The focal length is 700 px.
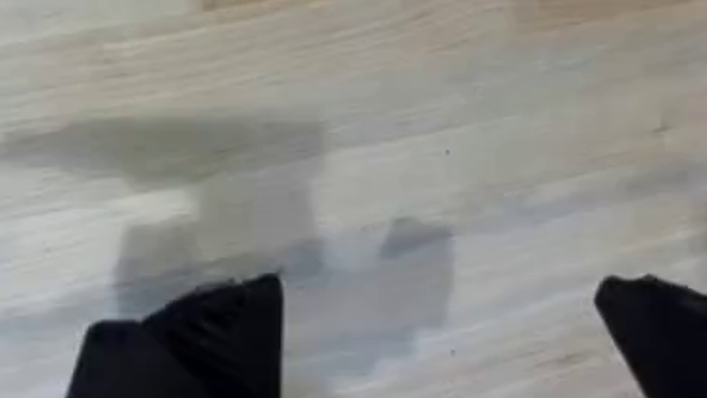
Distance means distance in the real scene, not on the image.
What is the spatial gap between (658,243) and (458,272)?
0.137 metres

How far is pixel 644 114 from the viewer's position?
0.464 m

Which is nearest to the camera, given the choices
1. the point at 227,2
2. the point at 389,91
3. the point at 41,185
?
the point at 41,185

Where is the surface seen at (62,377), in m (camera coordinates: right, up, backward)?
(-0.162, -0.099, -0.371)

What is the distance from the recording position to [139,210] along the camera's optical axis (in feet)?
1.249

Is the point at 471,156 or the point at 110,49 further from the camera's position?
the point at 471,156

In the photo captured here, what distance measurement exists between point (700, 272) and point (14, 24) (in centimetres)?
44.5

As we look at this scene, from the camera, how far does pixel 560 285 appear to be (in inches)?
17.82

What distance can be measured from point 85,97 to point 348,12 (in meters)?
0.156

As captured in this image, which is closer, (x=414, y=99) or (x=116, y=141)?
(x=116, y=141)

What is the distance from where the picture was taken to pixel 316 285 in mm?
409

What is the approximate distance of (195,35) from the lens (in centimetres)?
38.7

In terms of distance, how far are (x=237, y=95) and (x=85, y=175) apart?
95mm

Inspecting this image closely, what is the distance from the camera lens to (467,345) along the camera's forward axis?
0.437 meters

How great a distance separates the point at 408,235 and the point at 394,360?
0.250 ft

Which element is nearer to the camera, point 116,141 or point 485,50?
point 116,141

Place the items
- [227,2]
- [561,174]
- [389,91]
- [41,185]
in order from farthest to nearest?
[561,174] > [389,91] > [227,2] > [41,185]

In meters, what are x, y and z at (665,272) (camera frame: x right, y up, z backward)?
(0.201, -0.048, -0.474)

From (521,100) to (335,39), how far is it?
12.1cm

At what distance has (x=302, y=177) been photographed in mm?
406

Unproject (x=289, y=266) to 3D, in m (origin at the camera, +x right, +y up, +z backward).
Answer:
(-0.038, -0.039, -0.404)

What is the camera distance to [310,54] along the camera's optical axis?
0.405m

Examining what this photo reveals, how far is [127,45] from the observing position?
377 millimetres
